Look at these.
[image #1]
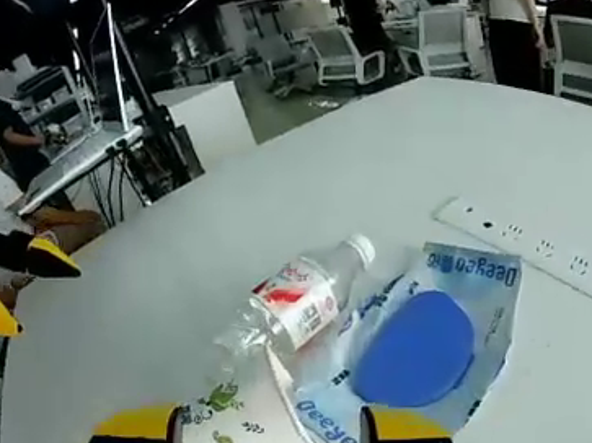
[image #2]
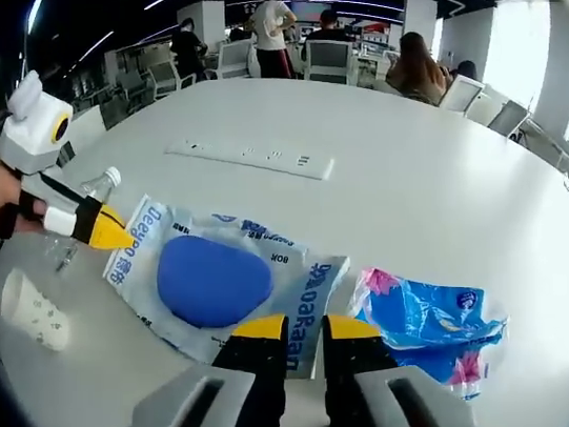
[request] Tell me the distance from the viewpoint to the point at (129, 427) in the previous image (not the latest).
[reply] 75 mm
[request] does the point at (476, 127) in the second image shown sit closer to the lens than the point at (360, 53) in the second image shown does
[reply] Yes
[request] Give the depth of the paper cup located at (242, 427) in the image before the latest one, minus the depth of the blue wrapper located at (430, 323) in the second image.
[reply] 44 mm
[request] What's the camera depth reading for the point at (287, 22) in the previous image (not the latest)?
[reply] 4997 mm
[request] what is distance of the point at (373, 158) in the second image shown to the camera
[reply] 316 mm
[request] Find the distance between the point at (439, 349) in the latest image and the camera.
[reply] 107 mm
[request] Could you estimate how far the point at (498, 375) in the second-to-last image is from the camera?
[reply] 185 mm
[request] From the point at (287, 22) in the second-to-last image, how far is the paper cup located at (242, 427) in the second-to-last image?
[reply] 5918 mm
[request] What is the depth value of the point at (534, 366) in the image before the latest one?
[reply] 192 mm
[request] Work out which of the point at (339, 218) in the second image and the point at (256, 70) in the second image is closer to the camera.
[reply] The point at (339, 218) in the second image
